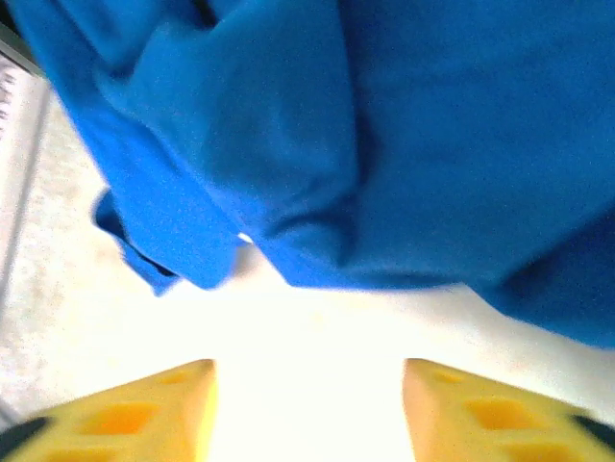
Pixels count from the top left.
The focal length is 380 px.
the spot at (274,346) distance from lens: 22.6 centimetres.
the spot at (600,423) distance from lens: 6.2 centimetres.
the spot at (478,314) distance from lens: 16.3 centimetres.
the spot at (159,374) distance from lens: 8.0 centimetres.
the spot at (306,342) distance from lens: 21.3 centimetres.
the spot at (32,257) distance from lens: 50.4 centimetres.
